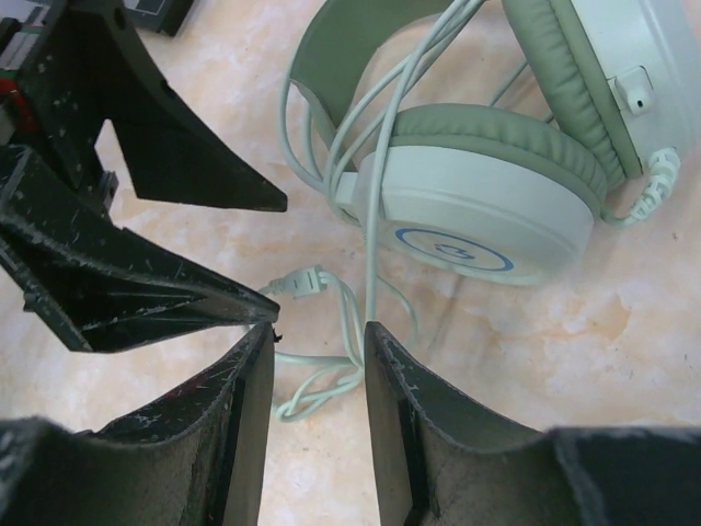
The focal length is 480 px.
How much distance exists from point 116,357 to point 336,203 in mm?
230

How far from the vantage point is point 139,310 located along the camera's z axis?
7.17 inches

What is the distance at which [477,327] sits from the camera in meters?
0.244

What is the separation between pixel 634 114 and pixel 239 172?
0.159 m

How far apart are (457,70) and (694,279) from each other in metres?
0.169

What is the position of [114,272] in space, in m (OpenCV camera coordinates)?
(-0.079, 0.003, 0.154)

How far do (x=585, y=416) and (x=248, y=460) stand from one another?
17.7 centimetres

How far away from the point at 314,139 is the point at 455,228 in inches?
6.97

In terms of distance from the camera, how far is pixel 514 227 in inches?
6.41

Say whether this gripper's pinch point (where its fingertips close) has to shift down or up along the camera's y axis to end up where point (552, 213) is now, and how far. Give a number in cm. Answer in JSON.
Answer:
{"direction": "up", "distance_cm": 3.9}

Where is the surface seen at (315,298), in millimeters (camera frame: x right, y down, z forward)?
(-21, 22, 288)

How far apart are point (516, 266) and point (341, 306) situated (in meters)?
0.106

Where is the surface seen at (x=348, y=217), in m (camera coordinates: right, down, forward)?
(-0.001, -0.024, 0.254)

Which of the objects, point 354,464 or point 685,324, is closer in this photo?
point 685,324

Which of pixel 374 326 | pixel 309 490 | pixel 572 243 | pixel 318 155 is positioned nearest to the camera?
pixel 374 326

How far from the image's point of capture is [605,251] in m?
0.228

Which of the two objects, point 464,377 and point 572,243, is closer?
point 572,243

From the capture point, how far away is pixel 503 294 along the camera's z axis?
243mm

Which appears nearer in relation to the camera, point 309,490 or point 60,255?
point 60,255

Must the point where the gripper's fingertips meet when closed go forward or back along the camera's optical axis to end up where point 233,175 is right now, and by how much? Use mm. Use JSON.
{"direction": "forward", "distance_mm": 74}

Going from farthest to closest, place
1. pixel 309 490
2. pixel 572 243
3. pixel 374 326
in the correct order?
1. pixel 309 490
2. pixel 572 243
3. pixel 374 326

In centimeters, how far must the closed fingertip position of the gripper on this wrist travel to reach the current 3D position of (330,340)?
13.1

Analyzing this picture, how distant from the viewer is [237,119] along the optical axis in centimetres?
35.7

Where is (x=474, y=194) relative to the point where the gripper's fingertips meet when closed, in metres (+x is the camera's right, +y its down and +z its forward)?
(0.052, -0.045, 0.013)

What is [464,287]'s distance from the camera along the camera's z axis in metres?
0.252

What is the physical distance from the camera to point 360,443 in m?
0.254

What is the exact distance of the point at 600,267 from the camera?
0.744 ft
